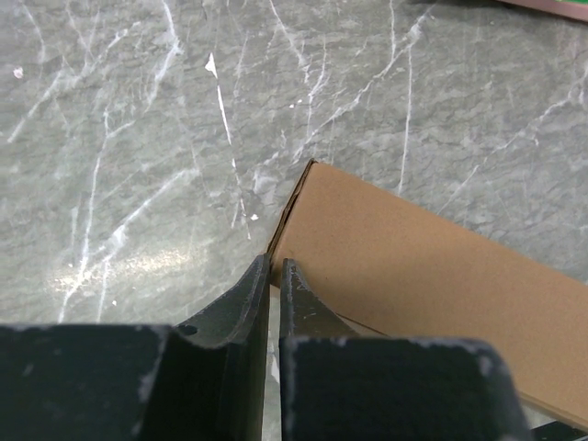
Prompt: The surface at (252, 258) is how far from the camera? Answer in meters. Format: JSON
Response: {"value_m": 0.332}

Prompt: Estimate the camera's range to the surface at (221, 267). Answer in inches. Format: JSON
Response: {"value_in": 12.9}

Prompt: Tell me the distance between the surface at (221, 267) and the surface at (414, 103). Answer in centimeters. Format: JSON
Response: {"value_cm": 26.7}

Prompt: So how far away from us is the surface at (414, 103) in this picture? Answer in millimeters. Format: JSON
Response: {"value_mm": 388}

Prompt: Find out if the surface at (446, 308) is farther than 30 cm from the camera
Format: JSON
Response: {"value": false}

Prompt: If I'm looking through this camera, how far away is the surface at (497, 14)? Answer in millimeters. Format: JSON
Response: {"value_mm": 426}

